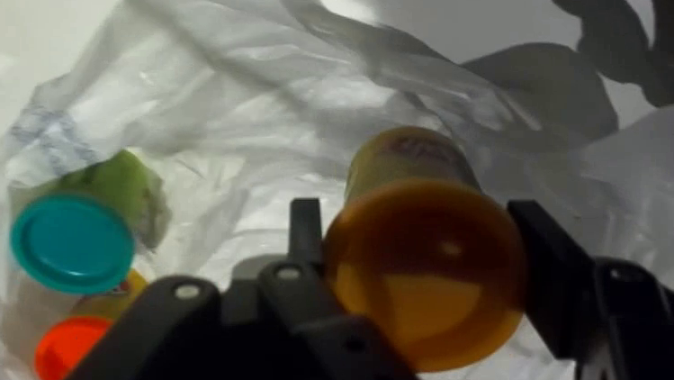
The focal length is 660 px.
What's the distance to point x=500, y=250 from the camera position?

153 millimetres.

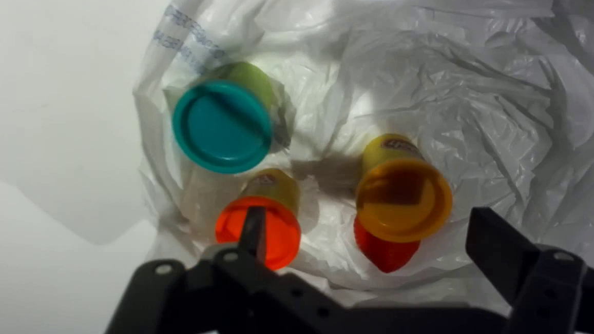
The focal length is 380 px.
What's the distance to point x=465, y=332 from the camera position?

87 millimetres.

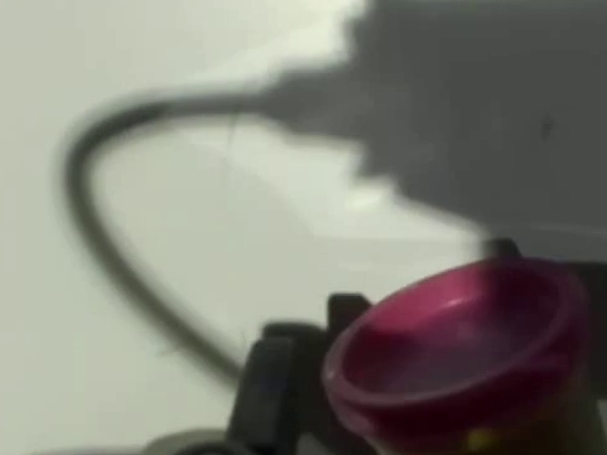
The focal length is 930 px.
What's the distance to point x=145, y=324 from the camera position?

212 millimetres.

